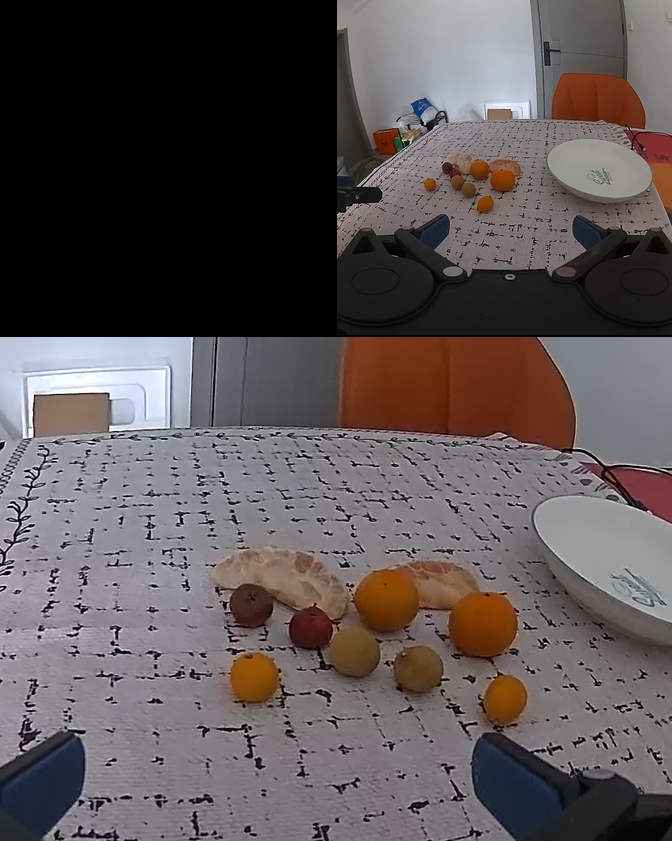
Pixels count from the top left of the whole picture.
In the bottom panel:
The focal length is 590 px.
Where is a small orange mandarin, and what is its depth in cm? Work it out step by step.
Position in the image: (255, 677)
Endpoints: (229, 678), (280, 678)
Size in pixels = 280 - 229 = 51 px
Physical size ≈ 2.6 cm
Distance from the camera = focal length * physical size / size in pixels = 590 * 2.6 / 51 = 30.1 cm
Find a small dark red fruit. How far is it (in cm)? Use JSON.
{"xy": [310, 628], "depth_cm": 32.9}
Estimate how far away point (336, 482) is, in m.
0.527
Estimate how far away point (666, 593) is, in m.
0.419
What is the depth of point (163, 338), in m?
1.641
